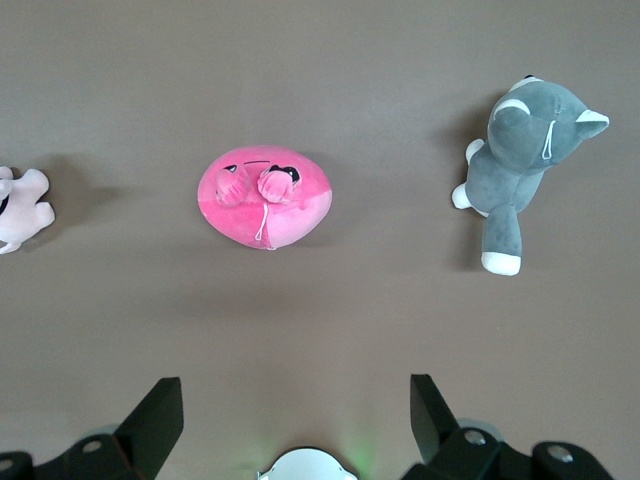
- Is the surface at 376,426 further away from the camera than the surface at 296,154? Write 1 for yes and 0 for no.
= 1
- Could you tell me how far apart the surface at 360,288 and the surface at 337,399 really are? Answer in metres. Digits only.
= 0.216
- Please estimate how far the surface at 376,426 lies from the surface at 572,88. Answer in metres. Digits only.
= 0.660
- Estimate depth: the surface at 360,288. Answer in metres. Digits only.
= 0.666
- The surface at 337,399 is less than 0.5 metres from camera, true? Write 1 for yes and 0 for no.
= 0
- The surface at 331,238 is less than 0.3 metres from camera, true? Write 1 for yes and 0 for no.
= 0
